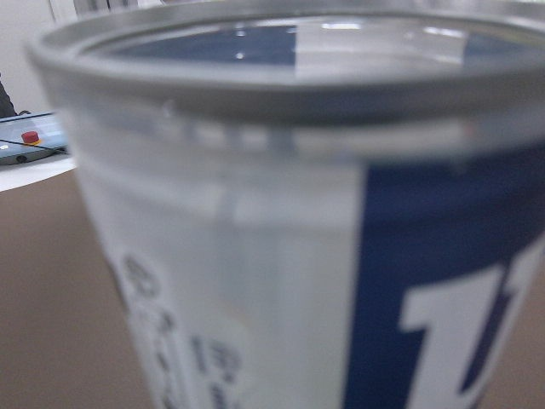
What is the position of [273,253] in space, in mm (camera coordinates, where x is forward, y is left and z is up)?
(110, 0, -13)

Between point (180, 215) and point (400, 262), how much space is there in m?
0.071

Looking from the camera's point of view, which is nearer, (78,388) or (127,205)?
(127,205)

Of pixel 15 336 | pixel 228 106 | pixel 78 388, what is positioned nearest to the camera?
pixel 228 106

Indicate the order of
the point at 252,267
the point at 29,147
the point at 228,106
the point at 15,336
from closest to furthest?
1. the point at 252,267
2. the point at 228,106
3. the point at 15,336
4. the point at 29,147

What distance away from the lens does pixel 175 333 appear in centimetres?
13.0

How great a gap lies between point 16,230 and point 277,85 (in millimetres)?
370

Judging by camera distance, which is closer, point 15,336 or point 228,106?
point 228,106

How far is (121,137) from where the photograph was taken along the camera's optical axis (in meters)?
0.147

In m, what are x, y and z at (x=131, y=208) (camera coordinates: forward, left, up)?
(0.140, 0.050, -0.001)

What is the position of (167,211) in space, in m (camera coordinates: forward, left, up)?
(0.125, 0.033, -0.002)

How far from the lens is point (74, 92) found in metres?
0.173

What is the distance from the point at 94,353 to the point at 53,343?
0.034m

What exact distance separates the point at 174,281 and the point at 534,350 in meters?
0.248

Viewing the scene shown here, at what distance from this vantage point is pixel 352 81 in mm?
146

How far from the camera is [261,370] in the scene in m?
0.113

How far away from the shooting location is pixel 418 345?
13.3cm

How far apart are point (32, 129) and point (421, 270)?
3.080 ft

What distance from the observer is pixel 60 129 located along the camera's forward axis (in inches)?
33.69

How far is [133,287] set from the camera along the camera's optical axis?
0.500ft

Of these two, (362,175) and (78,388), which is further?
(78,388)

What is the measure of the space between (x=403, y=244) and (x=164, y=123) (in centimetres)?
8.9

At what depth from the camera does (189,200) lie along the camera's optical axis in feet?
0.397
